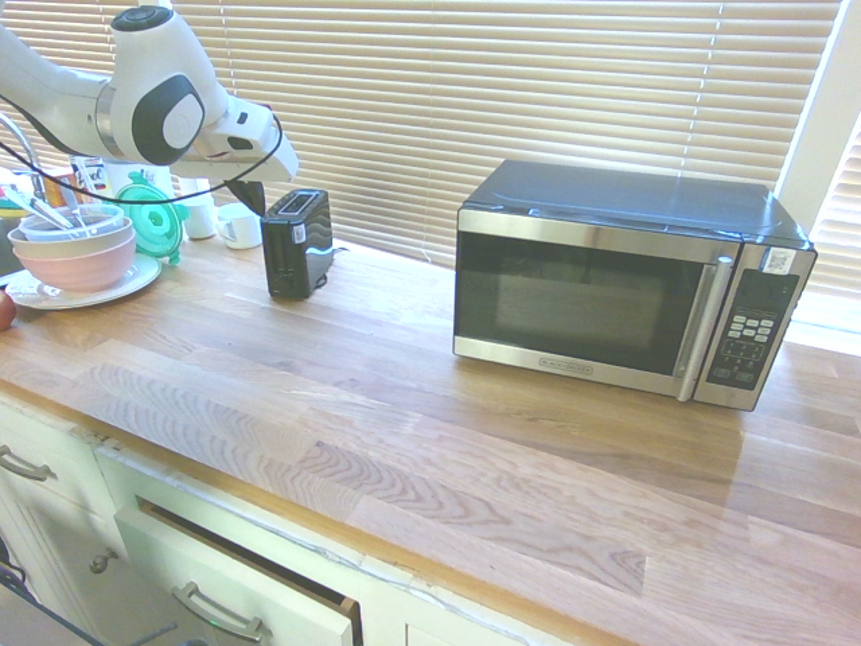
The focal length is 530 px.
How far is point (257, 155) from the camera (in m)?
0.76
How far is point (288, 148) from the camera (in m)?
0.76
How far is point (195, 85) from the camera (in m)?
0.63
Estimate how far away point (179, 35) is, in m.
0.61
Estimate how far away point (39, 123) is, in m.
0.61
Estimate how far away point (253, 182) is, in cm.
81.9
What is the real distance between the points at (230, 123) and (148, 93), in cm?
13.1
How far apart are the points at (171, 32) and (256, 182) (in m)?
0.26
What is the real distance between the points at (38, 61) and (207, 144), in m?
0.19
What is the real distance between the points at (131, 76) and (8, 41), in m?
0.11
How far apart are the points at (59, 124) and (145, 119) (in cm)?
11.3
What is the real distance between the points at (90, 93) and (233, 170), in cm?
21.9
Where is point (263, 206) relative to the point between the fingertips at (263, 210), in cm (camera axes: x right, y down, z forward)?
0.7, -0.2, -2.3
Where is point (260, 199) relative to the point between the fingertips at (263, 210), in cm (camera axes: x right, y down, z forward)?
0.8, -0.9, -4.0
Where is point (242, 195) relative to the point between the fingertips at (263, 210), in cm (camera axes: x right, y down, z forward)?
-1.8, -1.4, -4.5
